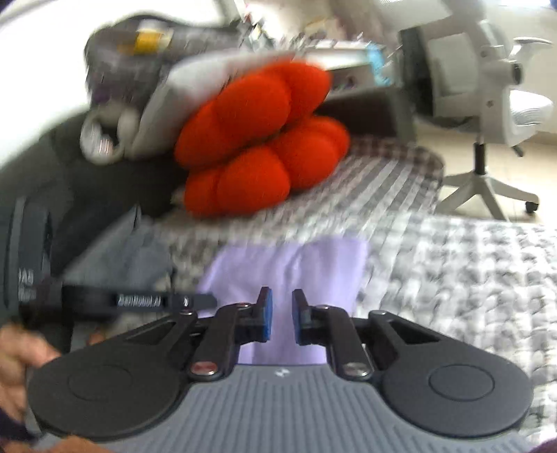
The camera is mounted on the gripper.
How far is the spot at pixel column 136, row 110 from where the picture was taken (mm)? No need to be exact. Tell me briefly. 534 mm from the camera.
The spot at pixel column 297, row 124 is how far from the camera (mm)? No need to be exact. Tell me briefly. About 504 mm from the camera.
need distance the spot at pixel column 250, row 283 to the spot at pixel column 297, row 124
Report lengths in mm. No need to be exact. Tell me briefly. Estimated: 373 mm.
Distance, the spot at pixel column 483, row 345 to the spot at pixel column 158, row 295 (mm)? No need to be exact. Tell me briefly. Around 248 mm, point to point.
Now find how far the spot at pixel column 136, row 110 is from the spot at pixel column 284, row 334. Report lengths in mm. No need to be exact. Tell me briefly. About 633 mm, straight-line.
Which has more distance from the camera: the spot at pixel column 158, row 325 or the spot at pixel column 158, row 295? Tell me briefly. The spot at pixel column 158, row 295 is further.
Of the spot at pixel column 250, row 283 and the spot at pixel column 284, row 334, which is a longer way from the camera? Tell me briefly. The spot at pixel column 250, row 283 is farther.
